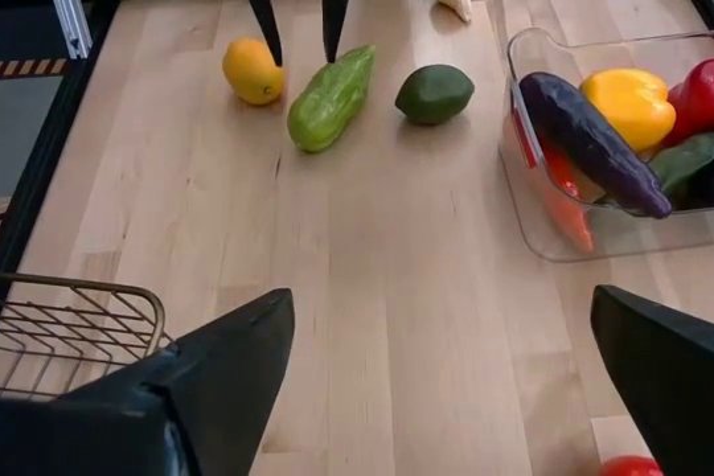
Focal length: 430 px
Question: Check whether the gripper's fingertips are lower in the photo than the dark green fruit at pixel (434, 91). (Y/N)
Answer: Y.

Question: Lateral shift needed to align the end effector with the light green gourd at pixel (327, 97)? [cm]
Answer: Around 7 cm left.

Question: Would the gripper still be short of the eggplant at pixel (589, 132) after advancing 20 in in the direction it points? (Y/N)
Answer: N

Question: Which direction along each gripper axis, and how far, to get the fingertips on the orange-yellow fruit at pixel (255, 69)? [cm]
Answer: The gripper should go 15 cm left, 7 cm up and 36 cm forward.

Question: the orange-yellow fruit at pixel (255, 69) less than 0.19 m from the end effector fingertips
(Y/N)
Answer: N

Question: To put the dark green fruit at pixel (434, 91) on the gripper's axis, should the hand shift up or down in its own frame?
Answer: In the end effector's frame, pointing straight at the dark green fruit at pixel (434, 91) requires the gripper to move up.

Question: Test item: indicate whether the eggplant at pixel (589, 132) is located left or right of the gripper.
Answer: Pretty sure it's right.

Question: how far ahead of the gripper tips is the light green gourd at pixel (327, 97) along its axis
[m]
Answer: I'd say 0.33 m.

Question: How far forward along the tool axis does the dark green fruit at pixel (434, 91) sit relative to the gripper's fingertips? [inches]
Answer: It's 13 in.

